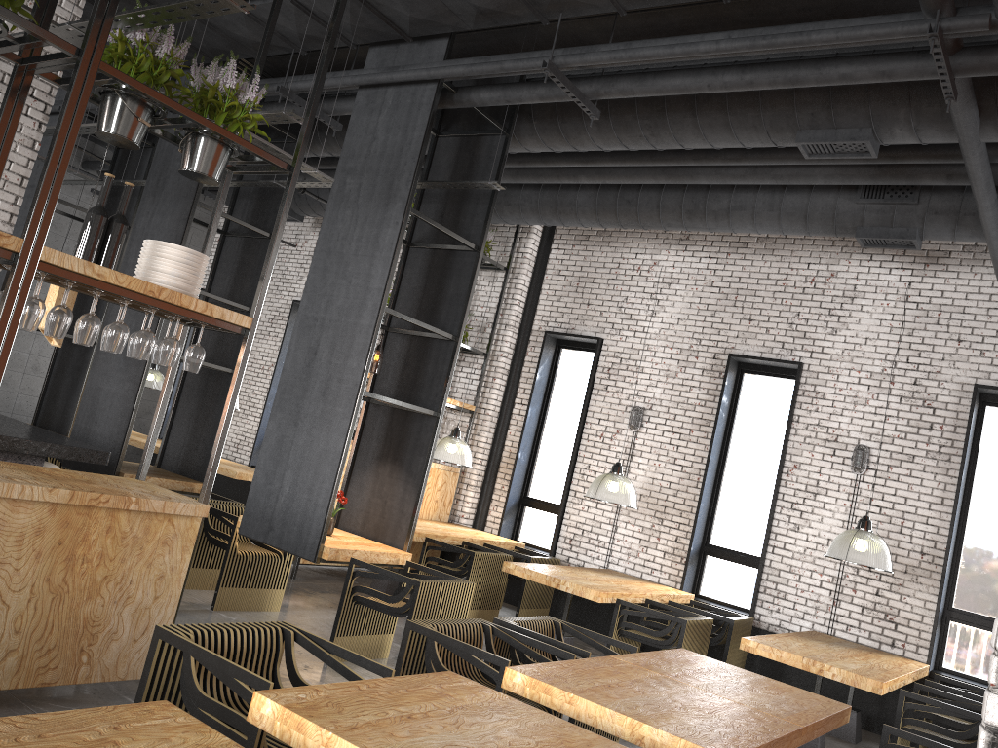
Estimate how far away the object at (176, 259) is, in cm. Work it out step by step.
Opposite edges: (138, 256), (208, 261)
Physical size ≈ 36.2 cm
Size in the image = √((208 - 138)² + (261 - 256)²) = 70 px
Focal length ≈ 860 px
Depth = focal length · physical size / size in the image = 860 · 36.2 / 70 = 444.7 cm
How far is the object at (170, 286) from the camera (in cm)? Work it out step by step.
Opposite edges: (145, 282), (201, 283)
Physical size ≈ 29.0 cm
Size in the image = √((201 - 145)² + (283 - 282)²) = 56 px
Depth = focal length · physical size / size in the image = 860 · 29.0 / 56 = 445.4 cm
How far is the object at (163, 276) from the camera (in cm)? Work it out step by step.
Opposite edges: (134, 275), (204, 273)
Physical size ≈ 36.6 cm
Size in the image = √((204 - 134)² + (275 - 273)²) = 70 px
Depth = focal length · physical size / size in the image = 860 · 36.6 / 70 = 449.7 cm
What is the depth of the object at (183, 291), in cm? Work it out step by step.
Opposite edges: (145, 282), (200, 289)
Physical size ≈ 28.9 cm
Size in the image = √((200 - 145)² + (289 - 282)²) = 55 px
Depth = focal length · physical size / size in the image = 860 · 28.9 / 55 = 451.9 cm
